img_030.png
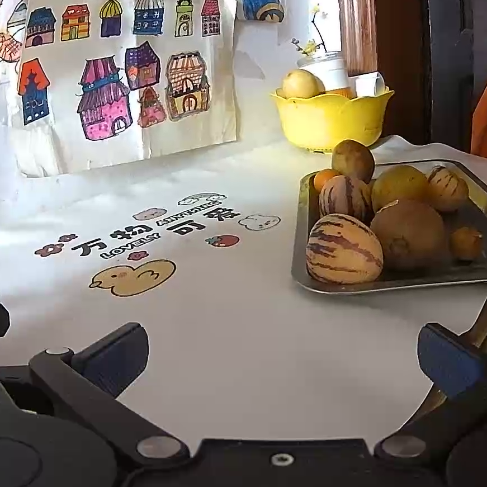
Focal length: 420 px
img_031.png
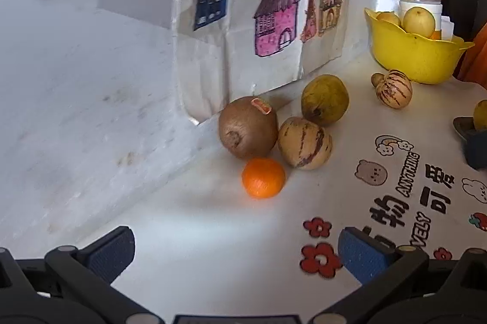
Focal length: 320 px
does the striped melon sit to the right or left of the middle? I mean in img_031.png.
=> Right.
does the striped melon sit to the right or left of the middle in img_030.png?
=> Right.
